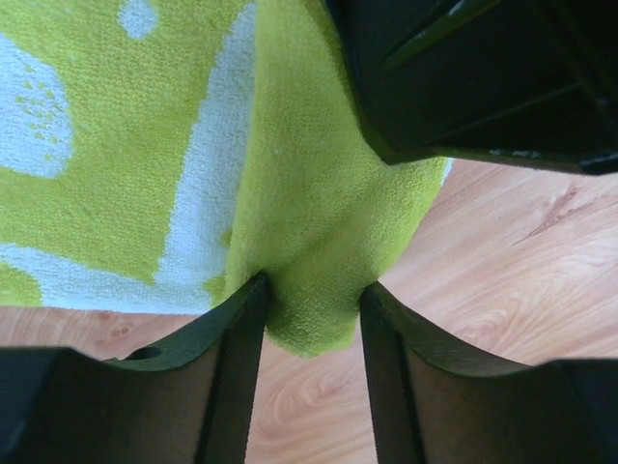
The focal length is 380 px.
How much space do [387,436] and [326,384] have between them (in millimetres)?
99

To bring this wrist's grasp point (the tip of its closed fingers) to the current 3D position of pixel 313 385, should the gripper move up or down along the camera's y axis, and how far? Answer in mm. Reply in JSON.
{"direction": "down", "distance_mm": 58}

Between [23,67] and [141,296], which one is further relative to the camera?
[141,296]

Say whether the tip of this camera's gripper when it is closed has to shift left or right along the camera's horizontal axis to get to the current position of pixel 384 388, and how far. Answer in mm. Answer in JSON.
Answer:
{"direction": "right", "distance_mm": 20}

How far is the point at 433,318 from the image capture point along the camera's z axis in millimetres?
168

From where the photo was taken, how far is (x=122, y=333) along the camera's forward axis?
177mm

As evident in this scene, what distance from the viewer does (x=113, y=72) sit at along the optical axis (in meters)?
0.104

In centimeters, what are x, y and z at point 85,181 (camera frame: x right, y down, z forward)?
(-7.4, -1.7, 12.0)

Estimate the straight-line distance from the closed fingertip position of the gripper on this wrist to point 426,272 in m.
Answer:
0.047

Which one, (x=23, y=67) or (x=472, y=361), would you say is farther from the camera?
(x=23, y=67)

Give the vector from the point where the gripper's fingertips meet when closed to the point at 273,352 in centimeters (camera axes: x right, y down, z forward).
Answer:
(-1.9, 3.6, 3.3)

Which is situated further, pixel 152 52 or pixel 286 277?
pixel 286 277

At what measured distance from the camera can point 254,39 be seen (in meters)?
0.100

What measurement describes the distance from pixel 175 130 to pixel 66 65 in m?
0.033

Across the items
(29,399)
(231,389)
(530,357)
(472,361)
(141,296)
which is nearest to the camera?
(29,399)

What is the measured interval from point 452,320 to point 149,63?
0.500 feet

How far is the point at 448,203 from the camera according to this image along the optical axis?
0.137m

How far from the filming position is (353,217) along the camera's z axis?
4.76 inches

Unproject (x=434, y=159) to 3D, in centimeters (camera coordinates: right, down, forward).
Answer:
(3.5, -2.2, 11.1)

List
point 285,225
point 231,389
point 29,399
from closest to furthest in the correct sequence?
point 29,399 < point 231,389 < point 285,225

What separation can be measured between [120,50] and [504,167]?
0.410 ft

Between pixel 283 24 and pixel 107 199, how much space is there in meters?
0.079

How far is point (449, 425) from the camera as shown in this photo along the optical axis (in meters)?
0.057

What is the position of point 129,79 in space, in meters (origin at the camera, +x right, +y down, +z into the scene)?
(-0.052, -0.044, 0.105)

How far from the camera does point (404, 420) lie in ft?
0.265

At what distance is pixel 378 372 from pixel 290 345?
0.044m

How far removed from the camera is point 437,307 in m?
0.165
